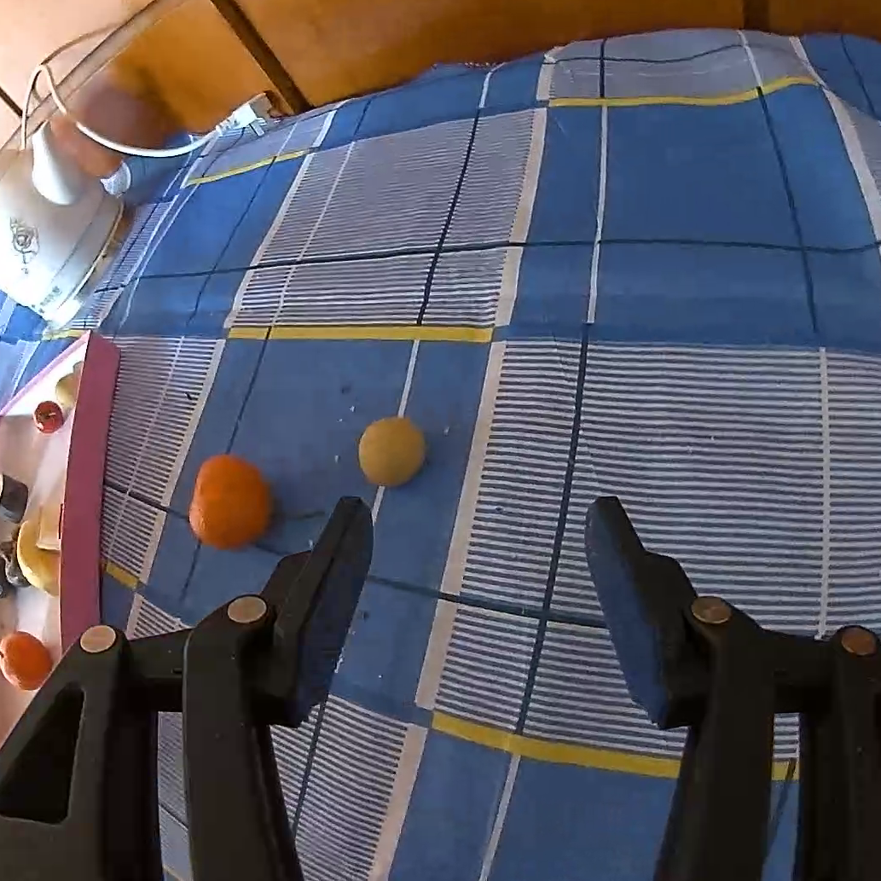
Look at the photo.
depth relative to the camera, the small yellow fruit seen at <391, 451> vs the white kettle seen at <41, 224>: farther or closer?

Closer.

Toward the white kettle seen at <41, 224>: must the orange seen at <230, 505> shift left or right in the frame?

Left.

Quick one: is the orange seen at <230, 505> farther from the lens than the white kettle seen at <41, 224>, or closer?

Closer.

To place the pink-rimmed tray seen at <73, 474> at the horizontal centre of the image, should we move it left or right?

Right.

